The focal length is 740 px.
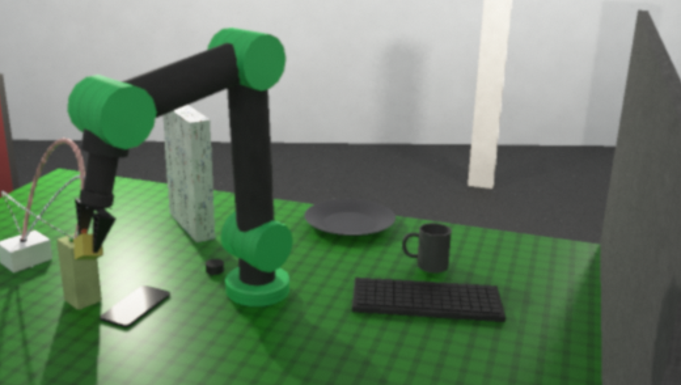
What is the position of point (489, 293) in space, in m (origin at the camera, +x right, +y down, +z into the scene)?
(0.305, 0.210, 1.565)

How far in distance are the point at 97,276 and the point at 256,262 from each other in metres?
0.34

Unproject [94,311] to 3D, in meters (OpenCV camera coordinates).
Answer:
(-0.504, 0.244, 1.475)

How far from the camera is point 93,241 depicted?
1.21 meters

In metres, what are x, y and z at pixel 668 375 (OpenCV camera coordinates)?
(0.302, 0.169, 0.718)

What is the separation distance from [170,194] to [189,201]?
0.494 feet

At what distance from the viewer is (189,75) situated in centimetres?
125.3

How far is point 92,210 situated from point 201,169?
500 mm

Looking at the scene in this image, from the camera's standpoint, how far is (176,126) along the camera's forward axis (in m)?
1.78

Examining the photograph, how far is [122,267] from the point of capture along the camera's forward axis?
1656 millimetres

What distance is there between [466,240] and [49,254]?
1.00 metres

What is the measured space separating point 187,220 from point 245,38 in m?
0.64

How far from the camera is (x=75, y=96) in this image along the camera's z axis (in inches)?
46.41

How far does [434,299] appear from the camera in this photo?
1.53 metres

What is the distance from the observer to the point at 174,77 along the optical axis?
123.6 centimetres

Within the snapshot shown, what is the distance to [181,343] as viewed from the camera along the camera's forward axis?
1377 mm

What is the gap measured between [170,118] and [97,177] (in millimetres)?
634

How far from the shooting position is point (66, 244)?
1438 millimetres
